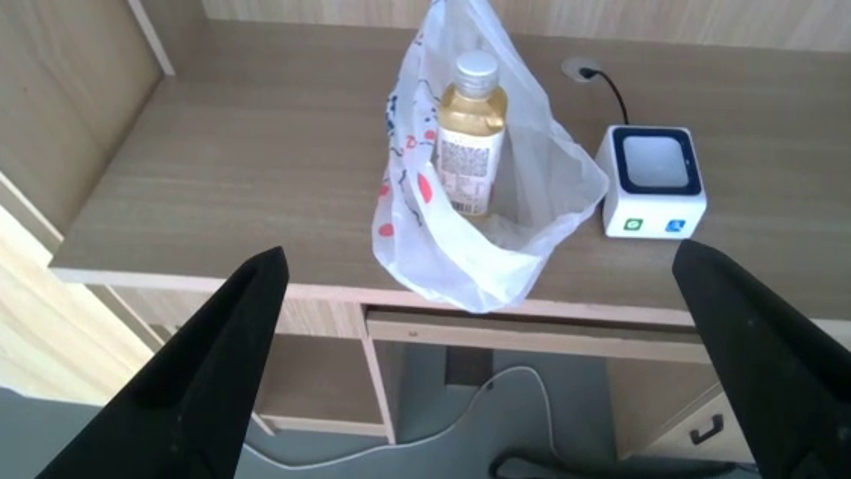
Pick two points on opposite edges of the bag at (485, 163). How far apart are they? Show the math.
Real size ≈ 22.9 cm
Opposite edges: (385, 112), (588, 217)
Apparent size = √((588 − 385)² + (217 − 112)²) = 229 px
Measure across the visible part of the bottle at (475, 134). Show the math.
Real size ≈ 5.5 cm
Opposite edges: (439, 131), (503, 138)
Apparent size = √((503 − 439)² + (138 − 131)²) = 64 px
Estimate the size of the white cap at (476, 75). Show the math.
Real size ≈ 3.9 cm
Opposite edges: (476, 50), (476, 97)
Apparent size = 97 − 50 = 47 px
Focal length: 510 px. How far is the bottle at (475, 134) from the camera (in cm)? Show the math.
Depth = focal length × real size / apparent size = 510 × 5.5 / 64 = 43.8 cm
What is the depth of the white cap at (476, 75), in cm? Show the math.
Depth = focal length × real size / apparent size = 510 × 3.9 / 47 = 42.3 cm
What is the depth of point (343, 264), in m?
0.495
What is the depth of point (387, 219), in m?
0.477
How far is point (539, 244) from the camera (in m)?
0.417
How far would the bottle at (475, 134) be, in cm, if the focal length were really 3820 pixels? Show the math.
Depth = focal length × real size / apparent size = 3820 × 5.5 / 64 = 328.3 cm
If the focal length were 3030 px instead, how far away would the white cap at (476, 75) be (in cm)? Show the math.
Depth = focal length × real size / apparent size = 3030 × 3.9 / 47 = 251.4 cm
